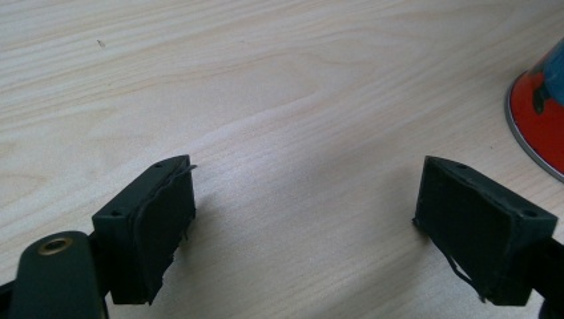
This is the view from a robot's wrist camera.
Operator: Find which of the red can seen at (x=542, y=113) and the point at (x=166, y=239) lies farther from the camera.
A. the red can seen at (x=542, y=113)
B. the point at (x=166, y=239)
Robot: A
Operator: Tell me the distance from the viewpoint to the point at (x=33, y=205).
A. 104 millimeters
B. 29 millimeters
C. 16 millimeters
D. 55 millimeters
Robot: A
Operator: Which sits in front relative to the camera, the point at (x=116, y=116) or the point at (x=315, y=257)?
A. the point at (x=315, y=257)
B. the point at (x=116, y=116)
Robot: A
